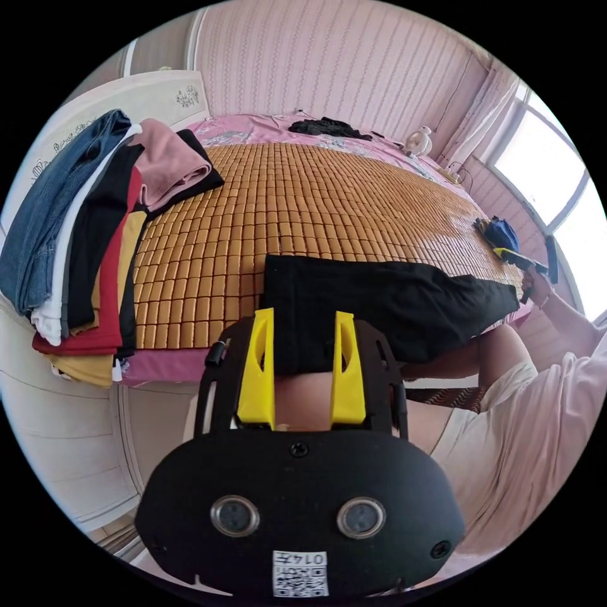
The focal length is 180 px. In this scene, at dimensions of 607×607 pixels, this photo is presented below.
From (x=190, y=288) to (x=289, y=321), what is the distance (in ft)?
0.61

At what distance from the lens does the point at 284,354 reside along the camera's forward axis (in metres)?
0.24

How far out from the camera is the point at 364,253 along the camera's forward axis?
365mm

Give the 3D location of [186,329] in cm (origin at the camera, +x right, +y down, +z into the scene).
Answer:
(-19.0, 3.1, 24.6)

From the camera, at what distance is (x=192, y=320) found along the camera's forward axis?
0.25 m

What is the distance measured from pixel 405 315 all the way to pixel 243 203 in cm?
44.1

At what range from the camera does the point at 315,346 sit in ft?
0.84

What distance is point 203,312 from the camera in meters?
0.26

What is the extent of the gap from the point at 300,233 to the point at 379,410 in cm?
35.6

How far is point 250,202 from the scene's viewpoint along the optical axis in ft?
1.26

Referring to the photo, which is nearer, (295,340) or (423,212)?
(295,340)

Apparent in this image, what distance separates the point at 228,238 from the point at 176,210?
0.674 feet

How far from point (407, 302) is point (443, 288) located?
160 mm

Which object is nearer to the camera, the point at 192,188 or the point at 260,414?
the point at 260,414

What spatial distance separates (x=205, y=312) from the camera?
26.2 cm

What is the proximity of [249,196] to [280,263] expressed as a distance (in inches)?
10.04

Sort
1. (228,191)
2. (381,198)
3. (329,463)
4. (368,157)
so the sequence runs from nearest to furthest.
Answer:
1. (329,463)
2. (228,191)
3. (381,198)
4. (368,157)

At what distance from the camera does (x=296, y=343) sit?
0.823ft

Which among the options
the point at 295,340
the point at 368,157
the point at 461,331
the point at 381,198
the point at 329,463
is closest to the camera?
the point at 329,463

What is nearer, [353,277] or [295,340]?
[295,340]

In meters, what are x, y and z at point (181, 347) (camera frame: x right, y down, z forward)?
(-0.194, 0.059, 0.235)

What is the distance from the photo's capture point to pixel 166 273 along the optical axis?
0.28m

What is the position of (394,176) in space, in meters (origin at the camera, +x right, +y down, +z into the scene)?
(0.430, -0.640, 0.646)
